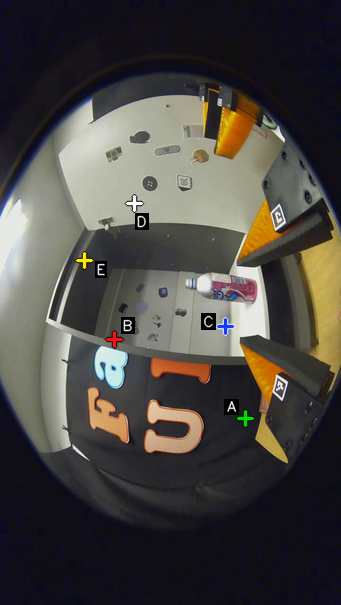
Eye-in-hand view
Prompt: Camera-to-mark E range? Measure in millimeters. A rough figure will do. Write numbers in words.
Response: three hundred ninety-eight millimetres

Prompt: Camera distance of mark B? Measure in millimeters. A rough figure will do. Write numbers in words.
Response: five hundred sixty-three millimetres

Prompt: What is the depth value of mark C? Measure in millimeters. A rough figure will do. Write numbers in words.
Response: five hundred forty-five millimetres

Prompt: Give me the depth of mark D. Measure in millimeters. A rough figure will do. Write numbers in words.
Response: three hundred thirty millimetres

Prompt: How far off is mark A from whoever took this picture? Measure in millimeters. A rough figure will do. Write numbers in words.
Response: five hundred seven millimetres

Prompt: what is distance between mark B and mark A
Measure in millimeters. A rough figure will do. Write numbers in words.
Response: eight hundred eight millimetres

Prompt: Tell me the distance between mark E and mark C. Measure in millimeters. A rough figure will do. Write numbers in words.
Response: six hundred fifteen millimetres

